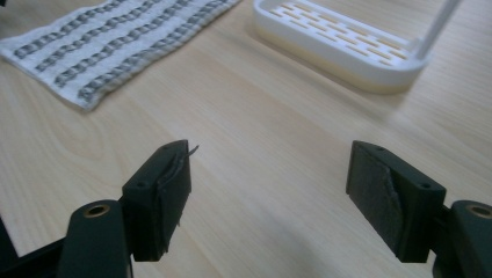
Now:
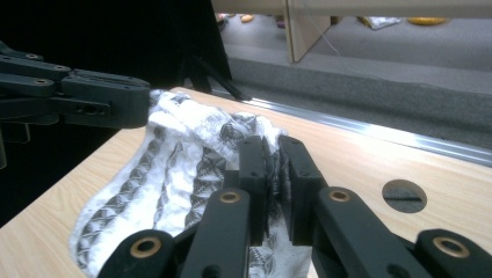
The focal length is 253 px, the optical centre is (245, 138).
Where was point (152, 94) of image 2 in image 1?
moved
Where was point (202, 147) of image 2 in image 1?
moved
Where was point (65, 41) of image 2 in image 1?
out of view
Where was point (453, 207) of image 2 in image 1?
out of view
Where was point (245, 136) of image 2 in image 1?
moved
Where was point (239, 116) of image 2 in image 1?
moved
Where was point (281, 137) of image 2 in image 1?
moved
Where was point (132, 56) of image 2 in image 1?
out of view
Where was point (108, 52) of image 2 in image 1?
out of view
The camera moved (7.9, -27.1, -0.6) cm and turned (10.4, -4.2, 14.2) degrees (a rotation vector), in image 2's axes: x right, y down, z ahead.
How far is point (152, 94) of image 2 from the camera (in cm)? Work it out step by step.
Same point in image 1: it moved, so can't triangulate
Estimated depth ≈ 13.8 cm
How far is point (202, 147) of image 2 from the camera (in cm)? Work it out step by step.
Same point in image 1: it moved, so can't triangulate
Estimated depth ≈ 11.0 cm
